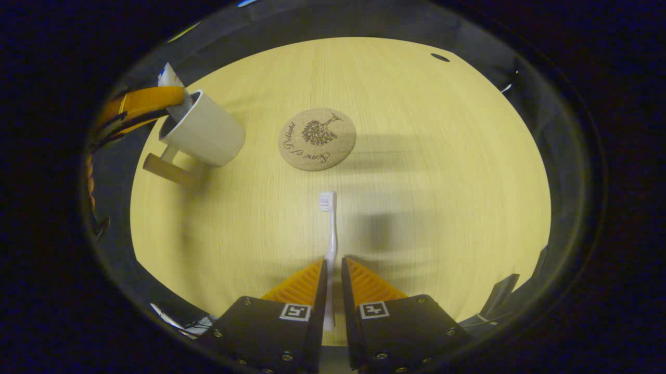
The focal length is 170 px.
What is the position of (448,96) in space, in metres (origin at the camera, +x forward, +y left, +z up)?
(0.167, -0.189, 0.189)

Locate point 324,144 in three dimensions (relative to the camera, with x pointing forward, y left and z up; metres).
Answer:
(0.168, 0.003, 0.069)

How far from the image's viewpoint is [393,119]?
17.0 cm

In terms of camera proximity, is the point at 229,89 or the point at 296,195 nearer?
the point at 296,195

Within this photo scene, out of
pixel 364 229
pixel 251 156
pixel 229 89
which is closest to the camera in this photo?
pixel 364 229

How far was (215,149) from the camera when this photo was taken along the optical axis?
15.7 cm

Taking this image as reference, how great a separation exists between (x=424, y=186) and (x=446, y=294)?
134 millimetres

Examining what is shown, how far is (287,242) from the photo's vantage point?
15.6 centimetres

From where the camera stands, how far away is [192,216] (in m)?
0.182

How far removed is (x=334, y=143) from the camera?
0.167 meters

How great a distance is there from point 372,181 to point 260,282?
0.532 ft

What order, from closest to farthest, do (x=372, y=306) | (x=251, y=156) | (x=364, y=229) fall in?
(x=372, y=306), (x=364, y=229), (x=251, y=156)

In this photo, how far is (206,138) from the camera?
0.439 feet

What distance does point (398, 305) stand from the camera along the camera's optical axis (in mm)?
69

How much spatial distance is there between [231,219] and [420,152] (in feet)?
0.727

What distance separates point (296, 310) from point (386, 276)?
0.318ft

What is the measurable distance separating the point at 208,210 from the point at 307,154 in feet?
0.482

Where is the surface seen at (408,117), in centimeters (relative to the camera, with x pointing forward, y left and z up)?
(16.8, -9.8, 11.9)

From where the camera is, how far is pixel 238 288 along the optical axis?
0.152m

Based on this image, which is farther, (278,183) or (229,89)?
(229,89)

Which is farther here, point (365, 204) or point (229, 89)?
point (229, 89)

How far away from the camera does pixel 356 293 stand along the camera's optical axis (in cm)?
9.3

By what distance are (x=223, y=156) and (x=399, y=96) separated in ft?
0.811
